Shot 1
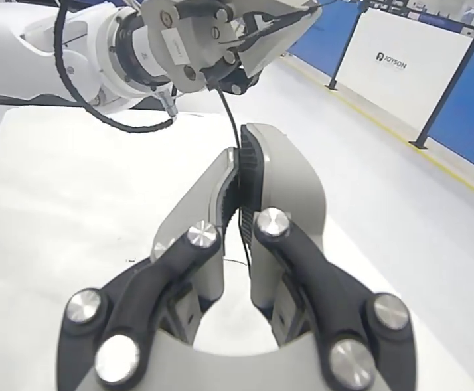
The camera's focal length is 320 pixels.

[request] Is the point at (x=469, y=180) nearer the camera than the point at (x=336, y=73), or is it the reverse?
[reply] the point at (x=469, y=180)
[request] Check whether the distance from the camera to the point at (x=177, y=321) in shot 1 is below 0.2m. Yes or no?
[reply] yes
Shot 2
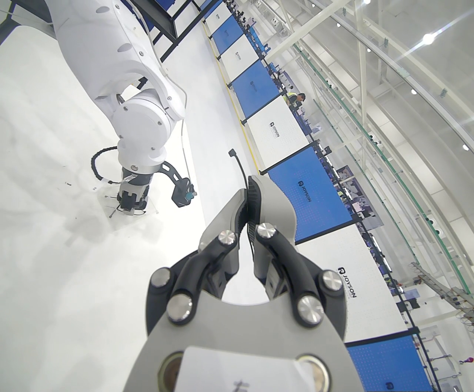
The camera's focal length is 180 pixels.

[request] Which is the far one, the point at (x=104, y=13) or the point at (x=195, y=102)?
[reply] the point at (x=195, y=102)
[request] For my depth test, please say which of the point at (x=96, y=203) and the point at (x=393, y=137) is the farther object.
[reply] the point at (x=393, y=137)
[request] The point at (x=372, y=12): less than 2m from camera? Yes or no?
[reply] no
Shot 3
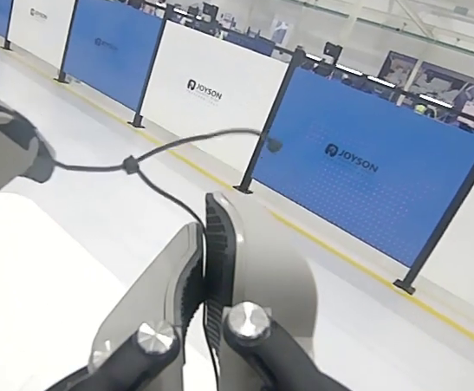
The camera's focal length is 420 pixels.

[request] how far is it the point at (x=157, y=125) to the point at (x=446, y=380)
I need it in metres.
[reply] 3.42m
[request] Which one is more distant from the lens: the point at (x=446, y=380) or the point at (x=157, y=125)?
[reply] the point at (x=157, y=125)
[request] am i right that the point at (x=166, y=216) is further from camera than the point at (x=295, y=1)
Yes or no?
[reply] no
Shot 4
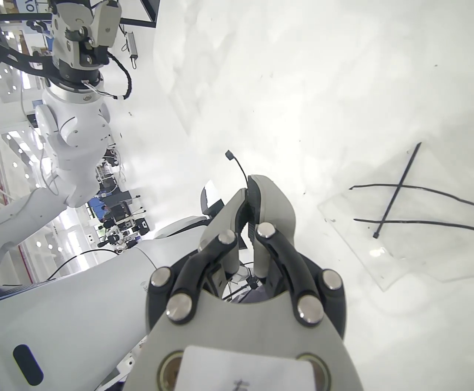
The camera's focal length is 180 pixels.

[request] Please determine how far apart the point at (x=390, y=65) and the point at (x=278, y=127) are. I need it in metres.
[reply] 0.11m
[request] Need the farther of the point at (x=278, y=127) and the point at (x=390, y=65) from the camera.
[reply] the point at (x=278, y=127)
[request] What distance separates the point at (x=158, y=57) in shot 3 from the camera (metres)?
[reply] 4.31m
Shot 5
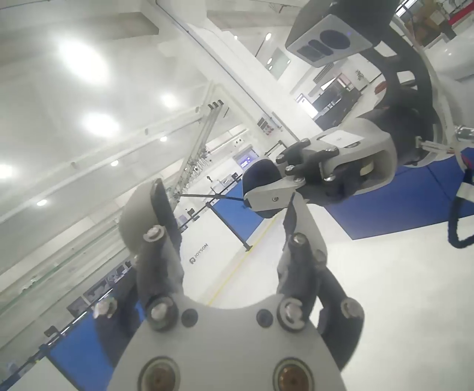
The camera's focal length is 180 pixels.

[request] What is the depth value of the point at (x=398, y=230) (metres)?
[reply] 0.50m
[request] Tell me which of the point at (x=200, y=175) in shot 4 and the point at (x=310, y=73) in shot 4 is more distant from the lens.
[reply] the point at (x=200, y=175) in shot 4
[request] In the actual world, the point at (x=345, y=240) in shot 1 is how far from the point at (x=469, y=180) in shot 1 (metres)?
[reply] 2.98m
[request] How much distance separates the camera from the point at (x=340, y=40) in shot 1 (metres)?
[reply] 4.07m
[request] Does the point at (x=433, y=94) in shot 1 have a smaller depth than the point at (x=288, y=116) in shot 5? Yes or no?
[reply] yes
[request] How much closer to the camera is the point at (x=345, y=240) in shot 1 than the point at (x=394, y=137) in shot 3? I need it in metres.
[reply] 2.41m
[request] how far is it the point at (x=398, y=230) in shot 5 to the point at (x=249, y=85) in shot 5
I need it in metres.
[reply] 4.72m
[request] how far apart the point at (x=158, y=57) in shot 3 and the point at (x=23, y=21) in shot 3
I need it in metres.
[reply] 2.38m
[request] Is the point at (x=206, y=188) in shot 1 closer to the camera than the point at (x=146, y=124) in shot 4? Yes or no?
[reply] yes
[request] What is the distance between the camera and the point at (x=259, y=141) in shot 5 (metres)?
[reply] 5.01m
